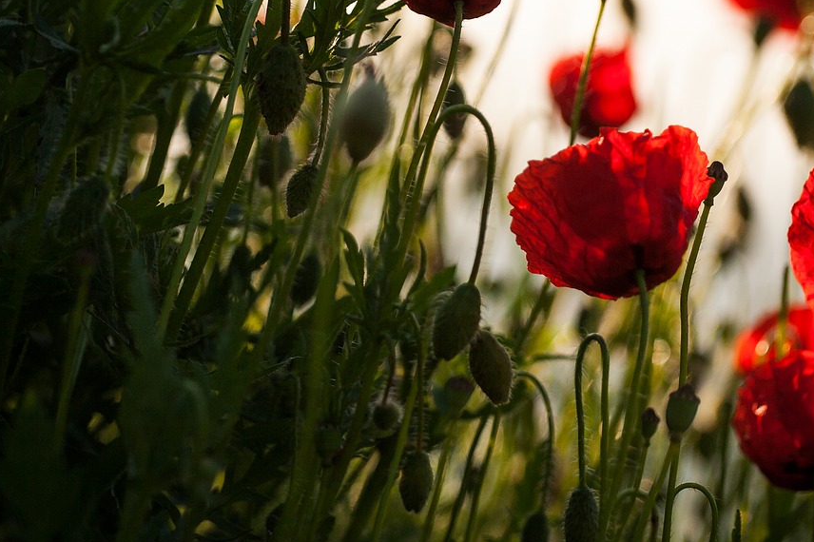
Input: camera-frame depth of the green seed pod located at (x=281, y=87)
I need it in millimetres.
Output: Roughly 432 millimeters
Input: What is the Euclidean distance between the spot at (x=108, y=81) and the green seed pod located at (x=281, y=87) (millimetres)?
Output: Roughly 43 millimeters
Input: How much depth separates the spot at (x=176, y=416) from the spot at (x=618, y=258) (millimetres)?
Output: Roughly 108 millimeters
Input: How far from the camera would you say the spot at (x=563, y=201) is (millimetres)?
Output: Roughly 460 millimeters
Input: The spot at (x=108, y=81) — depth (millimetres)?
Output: Roughly 418 millimeters
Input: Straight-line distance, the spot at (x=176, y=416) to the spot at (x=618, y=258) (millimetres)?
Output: Roughly 149 millimeters
